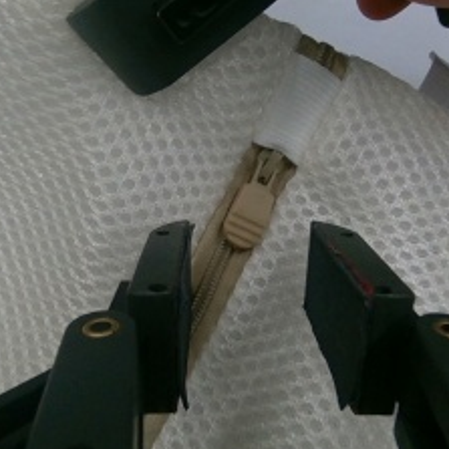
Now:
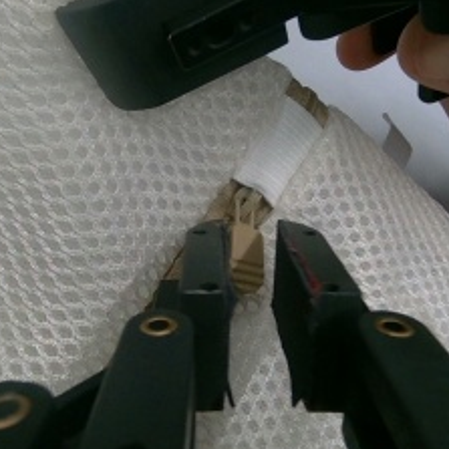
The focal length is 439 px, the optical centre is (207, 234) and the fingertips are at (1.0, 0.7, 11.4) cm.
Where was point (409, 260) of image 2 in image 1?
out of view
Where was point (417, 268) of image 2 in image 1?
out of view
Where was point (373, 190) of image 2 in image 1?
[402, 134]
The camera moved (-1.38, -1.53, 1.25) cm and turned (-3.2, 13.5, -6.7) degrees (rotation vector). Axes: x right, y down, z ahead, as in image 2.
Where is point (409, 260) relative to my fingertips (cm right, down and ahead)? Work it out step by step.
Match in image 1: out of view, so can't triangulate
Depth by eye ~ 12.0 cm
Right of the camera = (x - centre x) * depth / focal length = (409 - 207) * 12.0 / 439 = 5.5 cm
Down from the camera = (y - centre y) * depth / focal length = (260 - 234) * 12.0 / 439 = 0.7 cm
Offset = (right, down, depth) - fingertips = (5.5, 0.7, 12.0) - (1.0, 0.7, 11.4) = (4.5, 0.0, 0.6) cm
Between the fingers? maybe
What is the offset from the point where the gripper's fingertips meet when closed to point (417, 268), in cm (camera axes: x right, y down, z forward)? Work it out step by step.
Match in image 1: out of view, so can't triangulate
Depth by eye ~ 12.0 cm
Right of the camera = (x - centre x) * depth / focal length = (417 - 207) * 12.0 / 439 = 5.7 cm
Down from the camera = (y - centre y) * depth / focal length = (268 - 234) * 12.0 / 439 = 0.9 cm
Offset = (right, down, depth) - fingertips = (5.7, 0.9, 12.0) - (1.0, 0.7, 11.4) = (4.7, 0.2, 0.6) cm
Between the fingers? maybe
